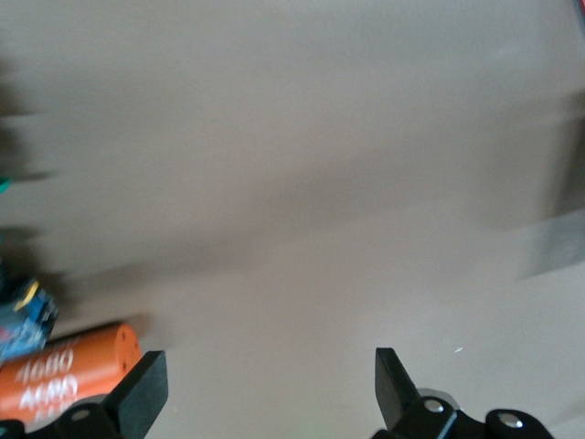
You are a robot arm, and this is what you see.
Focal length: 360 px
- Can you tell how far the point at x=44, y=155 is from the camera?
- 7.9 in
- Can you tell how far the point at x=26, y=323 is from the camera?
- 8.7 in
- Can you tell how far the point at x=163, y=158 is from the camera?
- 8.6 in
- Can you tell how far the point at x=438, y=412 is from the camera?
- 4.0 in
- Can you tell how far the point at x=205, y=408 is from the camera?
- 13.3 in
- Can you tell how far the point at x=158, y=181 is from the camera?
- 8.8 in
